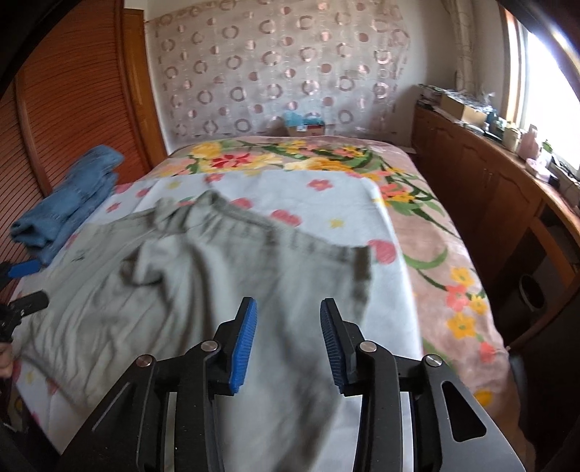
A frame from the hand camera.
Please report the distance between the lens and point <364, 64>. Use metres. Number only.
1.35
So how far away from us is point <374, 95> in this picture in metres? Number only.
1.54
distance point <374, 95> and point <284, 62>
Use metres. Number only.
0.81
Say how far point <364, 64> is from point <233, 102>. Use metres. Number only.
1.19
